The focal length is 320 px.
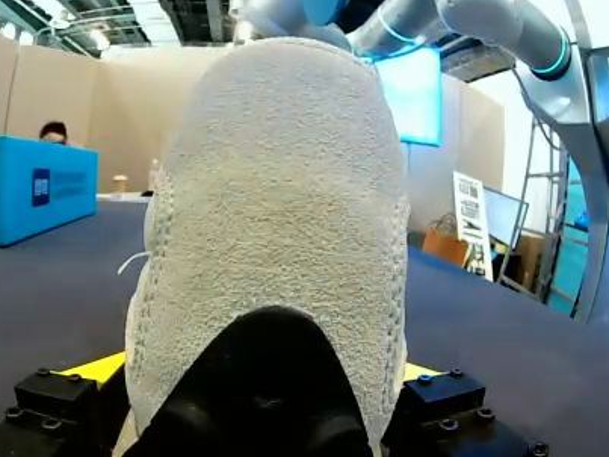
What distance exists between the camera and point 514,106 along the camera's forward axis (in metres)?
2.590

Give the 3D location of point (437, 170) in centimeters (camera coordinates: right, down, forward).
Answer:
(103.4, -44.1, 228.9)

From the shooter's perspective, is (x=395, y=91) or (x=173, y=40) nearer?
(x=395, y=91)

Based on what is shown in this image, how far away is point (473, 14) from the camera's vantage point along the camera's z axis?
341 mm

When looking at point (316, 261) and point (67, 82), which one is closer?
point (316, 261)

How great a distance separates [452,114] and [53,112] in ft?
10.438

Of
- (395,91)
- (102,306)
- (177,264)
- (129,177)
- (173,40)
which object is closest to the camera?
(177,264)

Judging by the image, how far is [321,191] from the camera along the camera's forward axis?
0.084m

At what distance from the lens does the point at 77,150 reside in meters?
0.475

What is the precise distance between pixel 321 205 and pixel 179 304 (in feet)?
0.143

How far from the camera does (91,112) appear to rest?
6.984 feet

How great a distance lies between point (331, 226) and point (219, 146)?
36 mm

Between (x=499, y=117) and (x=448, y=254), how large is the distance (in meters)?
1.887

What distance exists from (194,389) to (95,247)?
0.364 metres

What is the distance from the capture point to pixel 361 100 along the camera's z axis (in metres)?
0.096

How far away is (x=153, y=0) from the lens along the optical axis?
3453mm

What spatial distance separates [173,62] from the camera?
213.5cm

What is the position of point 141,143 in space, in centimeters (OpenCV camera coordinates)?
(-125.2, -68.2, 219.9)

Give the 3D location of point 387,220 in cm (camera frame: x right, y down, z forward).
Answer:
(2.4, -0.2, 8.9)

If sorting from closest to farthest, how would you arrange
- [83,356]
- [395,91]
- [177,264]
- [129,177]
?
[177,264] → [83,356] → [395,91] → [129,177]

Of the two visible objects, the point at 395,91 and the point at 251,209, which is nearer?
the point at 251,209

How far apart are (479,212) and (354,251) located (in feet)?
8.485

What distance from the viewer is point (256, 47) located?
3.58 inches
